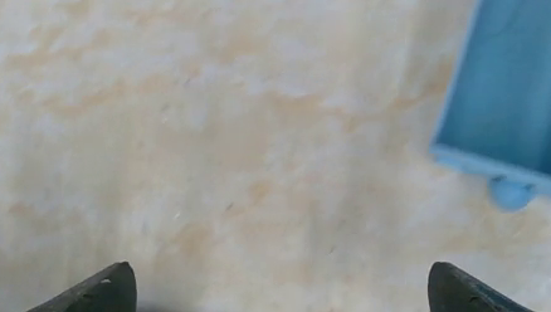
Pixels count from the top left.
From the lens, pixel (x=424, y=219) is about 28 cm away.
The camera is separated from pixel (x=341, y=248) by 29 cm.
Measured from the camera, pixel (x=64, y=243) sits behind pixel (x=445, y=42) by 5 cm.
From the viewpoint of this photo, pixel (x=479, y=178) is 27 cm away.
Straight-line distance, pixel (x=194, y=218) to pixel (x=479, y=178): 16 cm.
The 3D distance between pixel (x=170, y=199) and pixel (x=341, y=248) comes to 10 cm.
